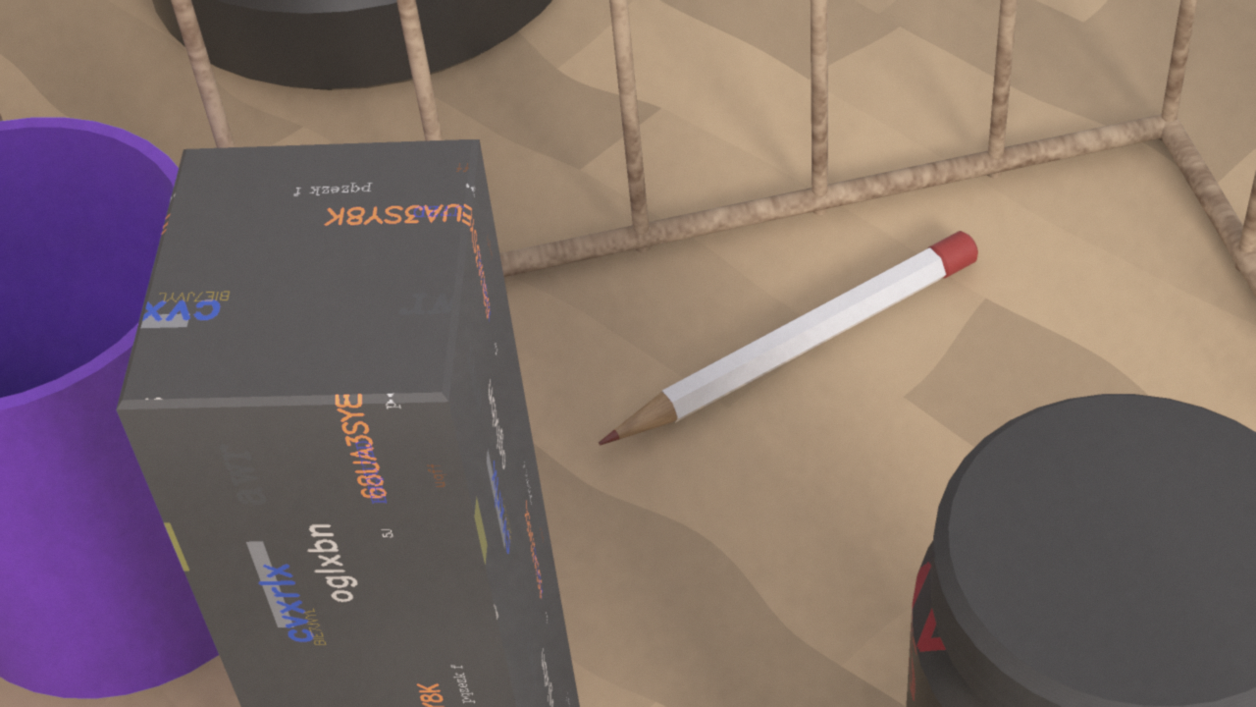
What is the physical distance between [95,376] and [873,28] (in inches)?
10.84

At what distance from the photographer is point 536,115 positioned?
0.552 metres

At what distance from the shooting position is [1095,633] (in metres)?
0.268

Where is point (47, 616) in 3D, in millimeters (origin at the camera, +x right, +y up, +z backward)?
(-120, -54, -413)

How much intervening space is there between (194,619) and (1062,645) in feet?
0.729

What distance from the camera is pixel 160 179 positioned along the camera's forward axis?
0.409 meters

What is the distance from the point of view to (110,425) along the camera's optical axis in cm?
37.9

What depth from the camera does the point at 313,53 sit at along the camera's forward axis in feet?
1.806

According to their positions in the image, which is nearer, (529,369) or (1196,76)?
(529,369)

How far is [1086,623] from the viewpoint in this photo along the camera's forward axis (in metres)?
0.269

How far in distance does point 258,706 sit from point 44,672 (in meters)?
0.162

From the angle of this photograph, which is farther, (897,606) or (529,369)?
(529,369)

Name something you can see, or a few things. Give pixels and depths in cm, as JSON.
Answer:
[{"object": "pencil", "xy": [801, 335], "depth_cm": 48.0}]

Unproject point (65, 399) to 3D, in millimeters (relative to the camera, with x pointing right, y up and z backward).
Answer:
(-104, -8, -369)

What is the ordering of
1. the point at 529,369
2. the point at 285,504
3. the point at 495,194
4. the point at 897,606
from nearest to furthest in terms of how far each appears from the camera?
the point at 285,504
the point at 897,606
the point at 529,369
the point at 495,194

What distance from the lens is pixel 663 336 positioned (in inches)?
19.48

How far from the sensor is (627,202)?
52.7 centimetres

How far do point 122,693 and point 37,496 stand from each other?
71 millimetres
